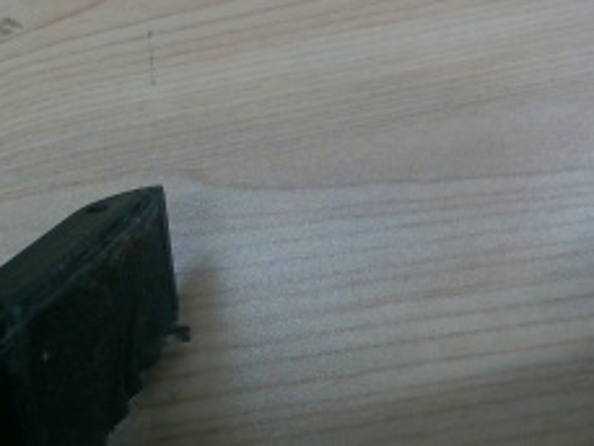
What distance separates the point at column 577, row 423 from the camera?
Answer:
8.7 centimetres.
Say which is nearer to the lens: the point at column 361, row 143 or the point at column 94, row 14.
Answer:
Looks like the point at column 361, row 143.
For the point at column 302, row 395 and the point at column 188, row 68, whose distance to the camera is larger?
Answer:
That's the point at column 188, row 68.
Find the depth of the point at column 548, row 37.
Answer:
Somewhere near 11.6 centimetres.
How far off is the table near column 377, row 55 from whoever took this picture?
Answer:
Estimated at 11.9 centimetres.
